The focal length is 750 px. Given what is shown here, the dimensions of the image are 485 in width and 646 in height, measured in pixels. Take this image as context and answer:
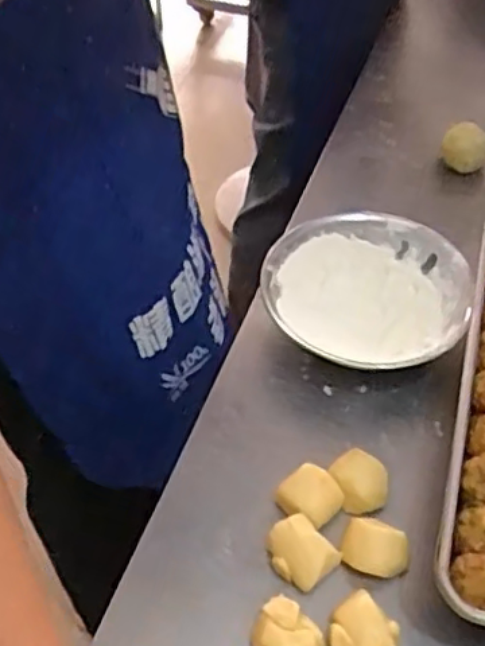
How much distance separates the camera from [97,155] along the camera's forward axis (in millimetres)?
620

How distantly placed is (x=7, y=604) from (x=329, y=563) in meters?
0.25

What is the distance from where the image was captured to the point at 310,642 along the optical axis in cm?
48.8

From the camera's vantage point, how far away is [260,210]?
137.0 cm

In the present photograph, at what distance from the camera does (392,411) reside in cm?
64.4

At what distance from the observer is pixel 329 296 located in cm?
70.4

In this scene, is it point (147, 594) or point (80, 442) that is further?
point (80, 442)

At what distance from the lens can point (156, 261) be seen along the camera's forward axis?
26.94 inches

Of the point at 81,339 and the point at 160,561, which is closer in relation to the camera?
the point at 160,561

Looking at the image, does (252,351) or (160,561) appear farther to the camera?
(252,351)

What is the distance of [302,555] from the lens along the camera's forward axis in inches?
21.01

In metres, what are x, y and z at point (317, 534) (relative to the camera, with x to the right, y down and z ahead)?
(0.054, 0.155, 0.537)

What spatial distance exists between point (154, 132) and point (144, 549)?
345mm

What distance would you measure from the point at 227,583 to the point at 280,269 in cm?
29.5

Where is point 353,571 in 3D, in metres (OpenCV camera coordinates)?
(0.083, 0.185, 0.545)

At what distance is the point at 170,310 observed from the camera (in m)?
0.70

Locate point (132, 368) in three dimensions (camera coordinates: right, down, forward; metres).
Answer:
(-0.099, 0.041, 0.687)

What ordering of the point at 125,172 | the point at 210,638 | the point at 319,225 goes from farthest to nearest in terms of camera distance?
the point at 319,225 → the point at 125,172 → the point at 210,638

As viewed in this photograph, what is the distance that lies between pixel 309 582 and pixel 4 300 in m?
0.35

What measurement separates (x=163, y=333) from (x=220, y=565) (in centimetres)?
23.5

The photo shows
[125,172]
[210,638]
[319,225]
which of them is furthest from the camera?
[319,225]

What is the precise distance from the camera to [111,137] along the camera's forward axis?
0.62m

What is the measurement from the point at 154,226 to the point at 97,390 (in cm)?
15.6
